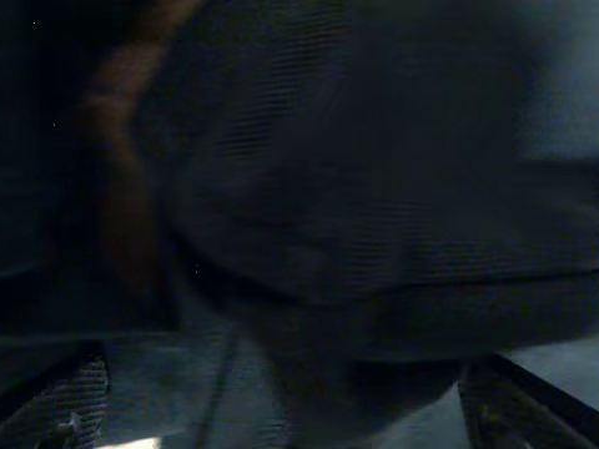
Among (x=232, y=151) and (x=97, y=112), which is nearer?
(x=232, y=151)

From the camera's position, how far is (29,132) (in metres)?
0.059

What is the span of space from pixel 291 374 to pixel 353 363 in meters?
0.010

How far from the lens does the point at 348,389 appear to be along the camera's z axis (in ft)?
0.231

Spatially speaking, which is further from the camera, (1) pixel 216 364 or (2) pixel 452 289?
(1) pixel 216 364

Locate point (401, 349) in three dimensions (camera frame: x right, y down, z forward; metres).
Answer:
(0.017, 0.021, 0.068)

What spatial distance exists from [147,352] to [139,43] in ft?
0.219

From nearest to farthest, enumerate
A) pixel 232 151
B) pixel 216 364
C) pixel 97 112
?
1. pixel 232 151
2. pixel 97 112
3. pixel 216 364

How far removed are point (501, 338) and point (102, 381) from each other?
84 millimetres

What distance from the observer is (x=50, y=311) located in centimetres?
6.8

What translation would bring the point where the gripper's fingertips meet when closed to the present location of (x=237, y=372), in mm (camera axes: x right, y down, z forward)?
(-9, 4, 9)

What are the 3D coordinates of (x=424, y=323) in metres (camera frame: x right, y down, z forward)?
(0.020, 0.016, 0.067)

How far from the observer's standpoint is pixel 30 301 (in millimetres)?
67

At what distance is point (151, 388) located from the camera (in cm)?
9.4

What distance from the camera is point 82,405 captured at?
0.083 m

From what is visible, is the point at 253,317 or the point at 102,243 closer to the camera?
the point at 253,317

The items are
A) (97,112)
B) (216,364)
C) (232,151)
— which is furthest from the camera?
(216,364)

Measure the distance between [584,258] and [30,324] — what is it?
0.311 ft

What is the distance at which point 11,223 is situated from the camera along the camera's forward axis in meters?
0.058

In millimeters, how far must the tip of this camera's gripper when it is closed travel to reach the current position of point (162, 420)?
30

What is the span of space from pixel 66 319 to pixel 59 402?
1.9cm

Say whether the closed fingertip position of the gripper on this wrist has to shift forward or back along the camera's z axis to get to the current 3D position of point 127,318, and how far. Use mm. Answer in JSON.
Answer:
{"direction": "back", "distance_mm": 18}

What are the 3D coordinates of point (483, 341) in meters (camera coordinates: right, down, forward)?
(0.031, 0.020, 0.069)

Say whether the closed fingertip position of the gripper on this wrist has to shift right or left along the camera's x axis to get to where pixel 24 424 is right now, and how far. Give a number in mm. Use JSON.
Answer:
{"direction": "left", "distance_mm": 39}

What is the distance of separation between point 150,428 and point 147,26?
0.091 meters

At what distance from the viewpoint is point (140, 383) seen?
0.305 feet

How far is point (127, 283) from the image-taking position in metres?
0.084
